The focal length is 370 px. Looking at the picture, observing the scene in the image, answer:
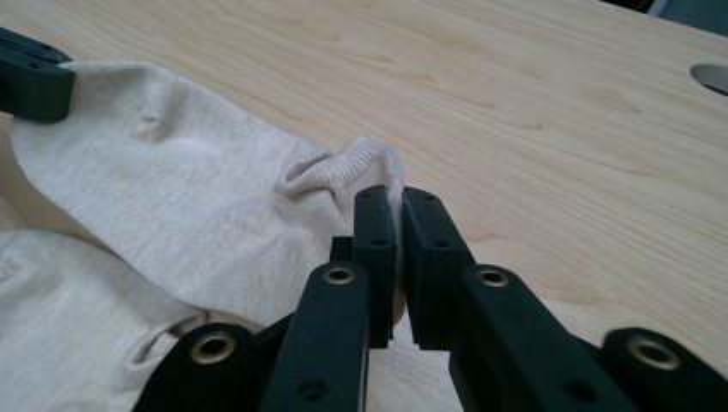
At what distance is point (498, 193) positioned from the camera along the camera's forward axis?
197 millimetres

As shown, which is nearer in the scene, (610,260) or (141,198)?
(141,198)

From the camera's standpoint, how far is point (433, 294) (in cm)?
7.6

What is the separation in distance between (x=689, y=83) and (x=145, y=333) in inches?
14.93

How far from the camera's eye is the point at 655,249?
0.18 m

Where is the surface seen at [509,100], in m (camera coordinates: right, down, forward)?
(0.099, -0.071, 0.252)

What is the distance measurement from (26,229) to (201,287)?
0.12 meters

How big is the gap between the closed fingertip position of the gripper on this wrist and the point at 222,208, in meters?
0.07

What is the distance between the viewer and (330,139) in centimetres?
21.9

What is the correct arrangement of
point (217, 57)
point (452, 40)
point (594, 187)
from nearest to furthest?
point (594, 187)
point (217, 57)
point (452, 40)

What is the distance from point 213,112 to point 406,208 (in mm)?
116

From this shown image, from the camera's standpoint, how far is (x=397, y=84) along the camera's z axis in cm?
25.9

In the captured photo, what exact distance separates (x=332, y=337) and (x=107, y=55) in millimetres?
308

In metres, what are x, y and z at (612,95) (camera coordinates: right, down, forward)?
(0.177, -0.079, 0.263)

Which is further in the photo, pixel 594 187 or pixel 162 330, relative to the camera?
pixel 594 187

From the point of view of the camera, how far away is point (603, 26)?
1.100ft

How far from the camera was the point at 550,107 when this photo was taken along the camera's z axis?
249mm

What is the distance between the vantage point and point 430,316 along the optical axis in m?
0.08

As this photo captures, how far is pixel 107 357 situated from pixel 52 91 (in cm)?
9.5

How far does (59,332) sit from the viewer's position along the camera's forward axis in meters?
0.13

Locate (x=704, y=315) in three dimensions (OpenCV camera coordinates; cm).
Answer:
(14.5, 4.6, 15.7)

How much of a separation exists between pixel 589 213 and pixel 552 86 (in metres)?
0.12

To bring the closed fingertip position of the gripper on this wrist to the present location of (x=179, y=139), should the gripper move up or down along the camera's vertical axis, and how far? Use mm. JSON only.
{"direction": "up", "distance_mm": 36}

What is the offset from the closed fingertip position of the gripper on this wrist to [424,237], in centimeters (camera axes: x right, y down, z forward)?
(0.4, 0.0, -3.4)

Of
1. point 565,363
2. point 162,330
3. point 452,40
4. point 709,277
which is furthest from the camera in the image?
point 452,40

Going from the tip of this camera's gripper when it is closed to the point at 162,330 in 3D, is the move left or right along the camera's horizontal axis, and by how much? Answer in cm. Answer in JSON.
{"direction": "left", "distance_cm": 7.5}

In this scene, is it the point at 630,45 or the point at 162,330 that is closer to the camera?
the point at 162,330
